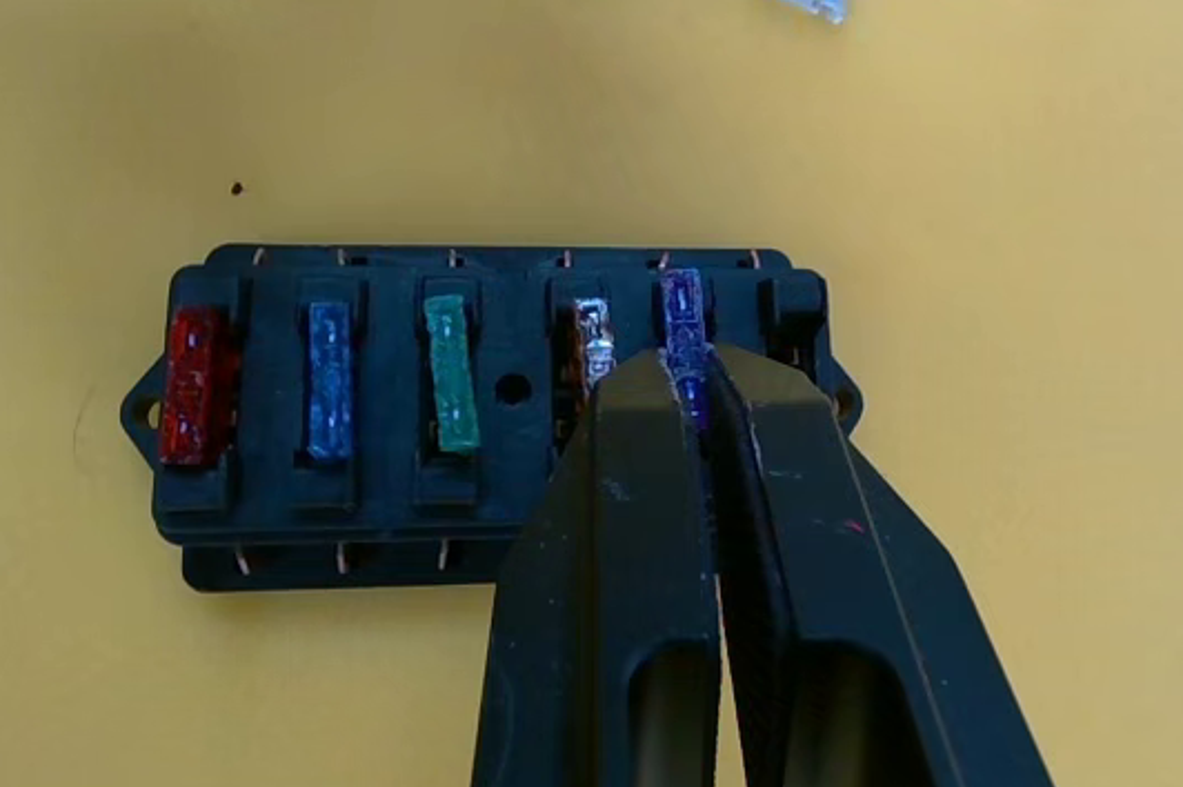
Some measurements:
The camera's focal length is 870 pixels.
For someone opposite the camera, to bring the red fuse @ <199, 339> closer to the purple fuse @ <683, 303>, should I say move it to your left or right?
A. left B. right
A
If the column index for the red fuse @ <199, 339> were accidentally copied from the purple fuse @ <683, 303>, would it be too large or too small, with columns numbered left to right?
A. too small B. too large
B
